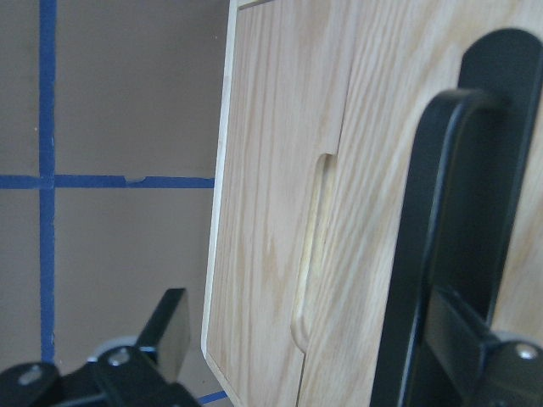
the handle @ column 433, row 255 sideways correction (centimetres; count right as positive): 4.0
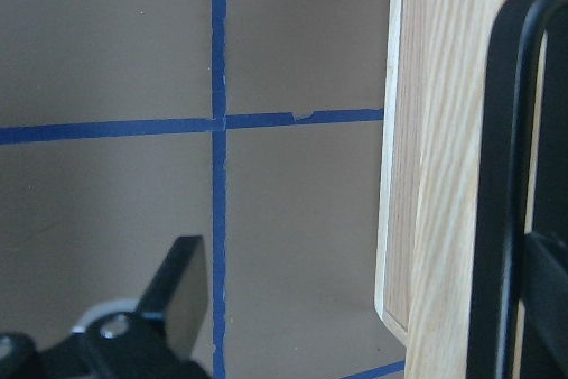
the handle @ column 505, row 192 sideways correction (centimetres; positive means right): 3.6
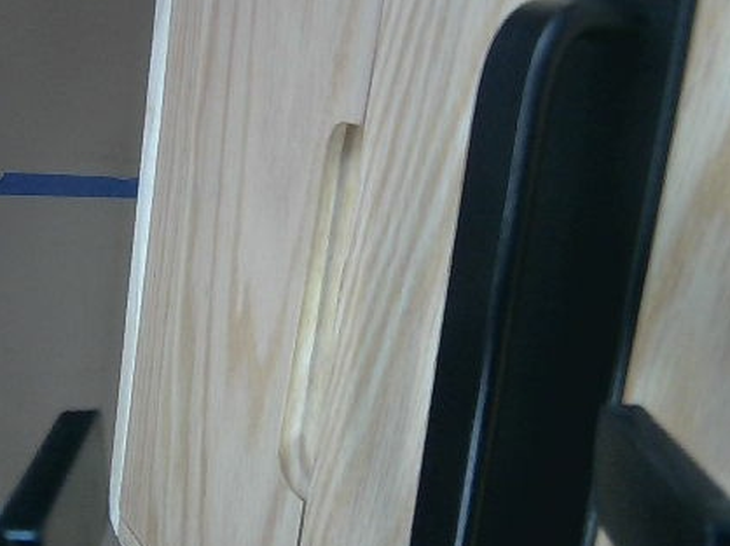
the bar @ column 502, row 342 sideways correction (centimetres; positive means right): 2.8
